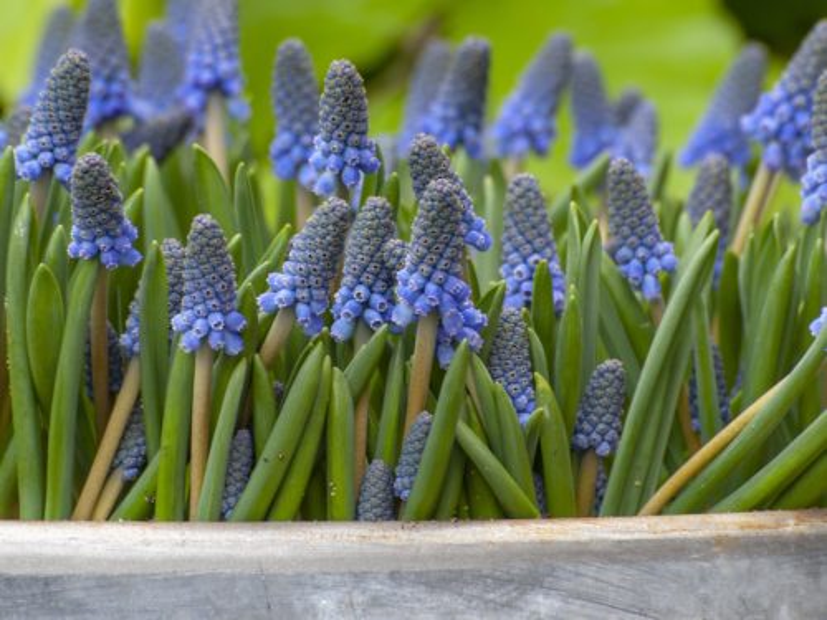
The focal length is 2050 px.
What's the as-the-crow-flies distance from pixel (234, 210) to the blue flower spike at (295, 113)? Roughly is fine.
~6cm
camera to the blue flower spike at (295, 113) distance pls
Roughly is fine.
~51cm
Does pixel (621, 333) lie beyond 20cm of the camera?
Yes
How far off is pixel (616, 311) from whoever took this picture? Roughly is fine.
~44cm
